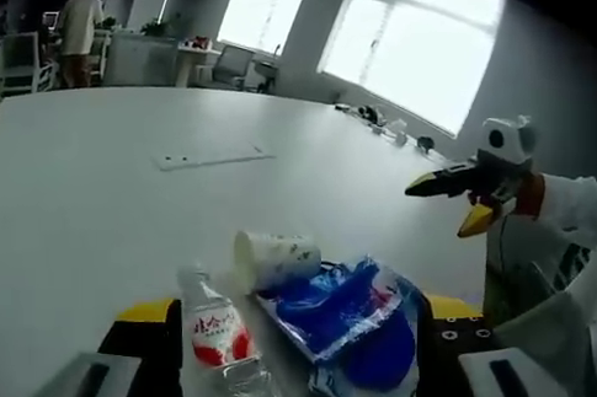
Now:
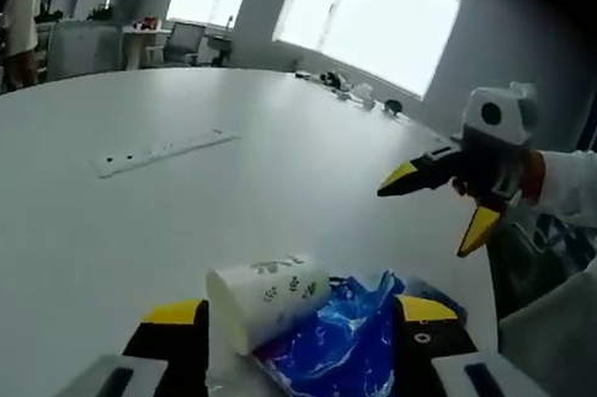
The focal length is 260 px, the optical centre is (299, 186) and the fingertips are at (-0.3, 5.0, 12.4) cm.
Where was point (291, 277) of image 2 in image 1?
[292, 244]
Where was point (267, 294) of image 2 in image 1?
[273, 249]
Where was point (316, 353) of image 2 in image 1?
[301, 298]
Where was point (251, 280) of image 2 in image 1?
[265, 239]
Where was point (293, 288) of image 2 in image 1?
[292, 251]
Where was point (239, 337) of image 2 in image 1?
[249, 276]
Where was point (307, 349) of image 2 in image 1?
[294, 295]
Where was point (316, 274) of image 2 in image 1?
[312, 248]
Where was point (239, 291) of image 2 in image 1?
[255, 243]
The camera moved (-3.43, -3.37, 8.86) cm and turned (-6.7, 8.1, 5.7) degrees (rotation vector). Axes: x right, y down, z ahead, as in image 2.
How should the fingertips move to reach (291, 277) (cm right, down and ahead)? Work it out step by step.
Same point in image 1: (292, 244)
Lens distortion: small
Without the rotation = (292, 244) rotated by (6.7, -8.1, -5.7) degrees = (260, 215)
Parallax in y = 215 - 277 = -62 px
Pixels from centre = 215 - 186 = 29 px
Depth = (focal length · move down - pixels from centre · move ahead) / parallax = (260 · (-3.37) - 29 · 8.86) / (-62) = (-876.2 - 256.94) / (-62) = -1133.14 / (-62) = 18.3 cm
Right of the camera ≈ -0.6 cm
Down from the camera ≈ 6.6 cm
From the fingertips = (right, down, depth) - fingertips = (-0.6, 6.6, 18.3) - (-0.3, 5.0, 12.4) = (-0.3, 1.6, 5.9) cm
Between the fingers? no
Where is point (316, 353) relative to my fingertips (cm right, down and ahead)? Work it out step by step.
Same point in image 1: (301, 298)
Lens distortion: too large to triangulate
Depth by eye ≈ 15.0 cm
Right of the camera ≈ 1.2 cm
Down from the camera ≈ 11.3 cm
From the fingertips = (right, down, depth) - fingertips = (1.2, 11.3, 15.0) - (-0.3, 5.0, 12.4) = (1.5, 6.3, 2.6) cm
Between the fingers? no
